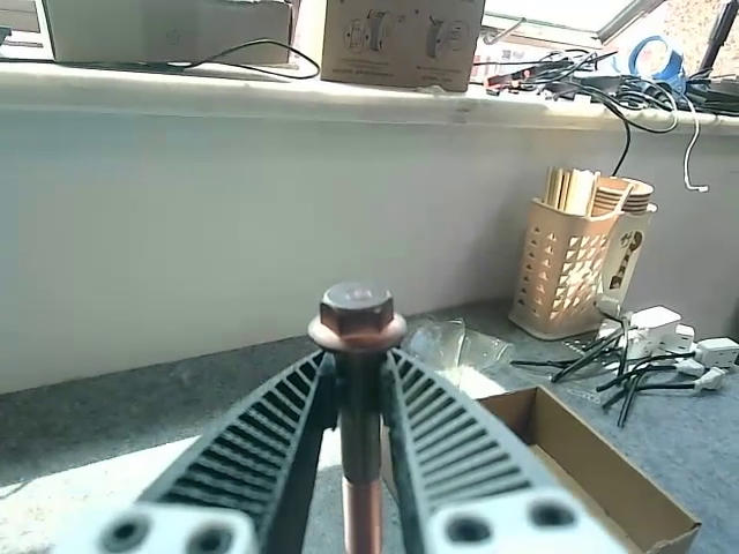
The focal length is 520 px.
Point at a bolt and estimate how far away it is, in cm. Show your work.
Location: (357, 329)
Edge pixels: (320, 311), (393, 311)
Size in the image = 393 − 320 = 73 px
True size ≈ 1.5 cm
Distance = focal length × true size ÷ size in the image = 520 × 1.5 ÷ 73 = 10.7 cm
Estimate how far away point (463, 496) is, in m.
0.08
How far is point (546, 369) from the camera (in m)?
0.57
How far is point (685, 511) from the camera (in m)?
0.33
